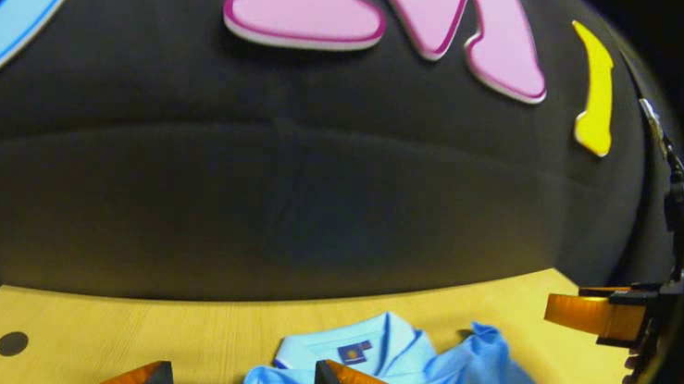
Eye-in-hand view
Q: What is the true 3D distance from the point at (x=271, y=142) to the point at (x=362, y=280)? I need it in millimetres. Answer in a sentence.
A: The distance separating the point at (x=271, y=142) and the point at (x=362, y=280) is roughly 213 millimetres.
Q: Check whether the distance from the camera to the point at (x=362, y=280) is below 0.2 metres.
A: No
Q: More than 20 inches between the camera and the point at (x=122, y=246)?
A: No
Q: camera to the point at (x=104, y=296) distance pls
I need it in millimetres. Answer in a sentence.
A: The camera sees the point at (x=104, y=296) at a depth of 273 millimetres.
